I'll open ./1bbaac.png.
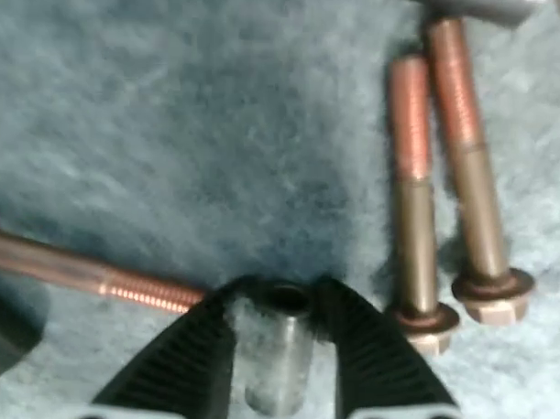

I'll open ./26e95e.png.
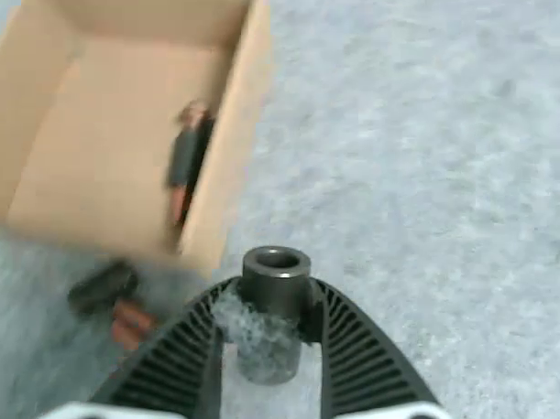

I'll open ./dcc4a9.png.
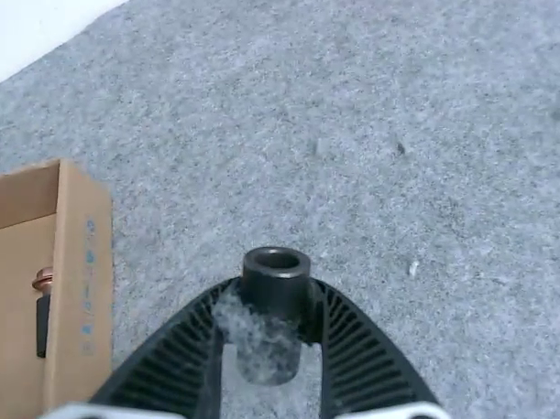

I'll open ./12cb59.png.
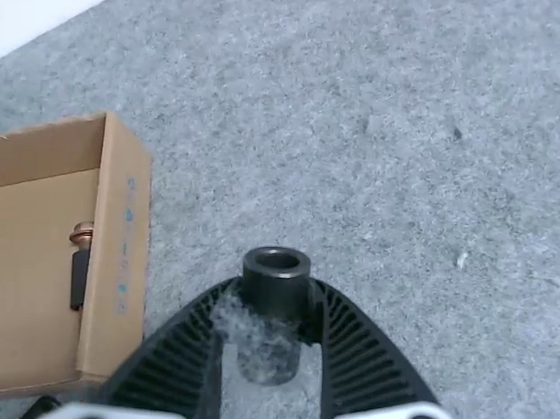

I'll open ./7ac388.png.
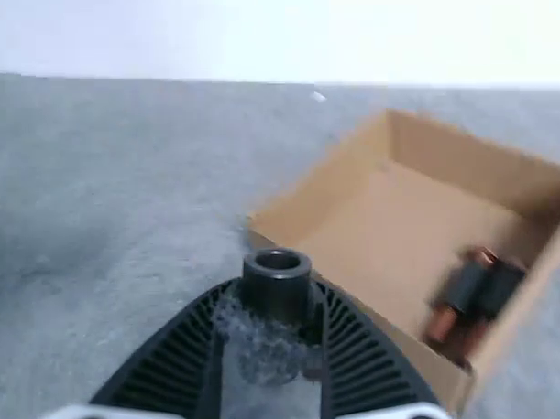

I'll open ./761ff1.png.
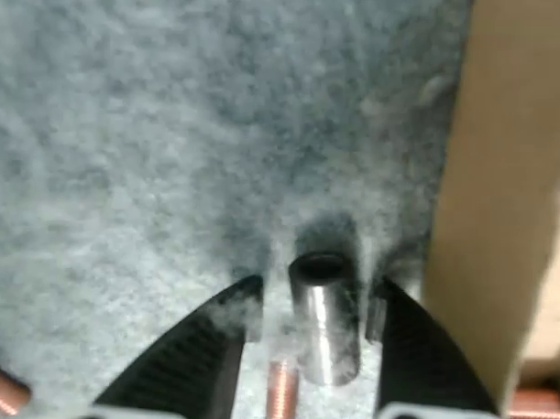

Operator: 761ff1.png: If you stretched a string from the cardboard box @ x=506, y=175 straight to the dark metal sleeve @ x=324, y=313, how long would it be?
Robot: 5.3 centimetres
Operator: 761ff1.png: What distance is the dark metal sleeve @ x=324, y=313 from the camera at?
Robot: 10.3 centimetres
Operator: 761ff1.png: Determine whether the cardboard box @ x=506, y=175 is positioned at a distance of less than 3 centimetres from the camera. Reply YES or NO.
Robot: NO
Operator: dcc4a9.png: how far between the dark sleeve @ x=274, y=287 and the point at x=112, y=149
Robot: 26.1 centimetres
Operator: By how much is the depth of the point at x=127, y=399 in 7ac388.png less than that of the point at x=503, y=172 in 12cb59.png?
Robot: 16.1 centimetres
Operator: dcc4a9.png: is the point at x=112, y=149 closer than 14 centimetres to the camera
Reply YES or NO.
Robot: NO
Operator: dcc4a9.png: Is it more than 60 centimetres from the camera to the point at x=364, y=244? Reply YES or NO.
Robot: NO
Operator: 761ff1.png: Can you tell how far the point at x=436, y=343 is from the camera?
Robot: 8.9 centimetres
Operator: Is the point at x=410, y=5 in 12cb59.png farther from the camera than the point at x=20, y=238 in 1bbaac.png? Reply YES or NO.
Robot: YES
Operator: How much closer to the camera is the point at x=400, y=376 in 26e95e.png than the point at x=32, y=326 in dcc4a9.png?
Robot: 18.2 centimetres
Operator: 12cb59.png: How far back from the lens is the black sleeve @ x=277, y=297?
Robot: 10.7 centimetres
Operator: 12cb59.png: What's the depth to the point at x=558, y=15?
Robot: 28.3 centimetres
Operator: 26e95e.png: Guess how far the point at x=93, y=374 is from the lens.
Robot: 22.9 centimetres
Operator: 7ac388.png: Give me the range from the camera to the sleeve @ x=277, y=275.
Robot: 10.5 centimetres
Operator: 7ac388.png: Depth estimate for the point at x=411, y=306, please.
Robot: 24.6 centimetres
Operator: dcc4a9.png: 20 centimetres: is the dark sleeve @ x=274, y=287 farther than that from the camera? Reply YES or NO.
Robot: NO
